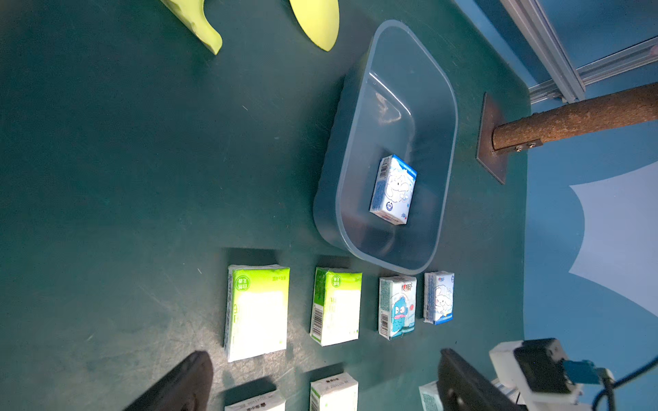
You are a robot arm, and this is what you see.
Query: Any idea how wide one of the green-and-white packets is? Answer in centimetres.
Result: Approx. 5.3 centimeters.
Query: Estimate how far from the lens the mat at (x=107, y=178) is. Answer in centimetres.
Result: Approx. 16.5 centimeters.
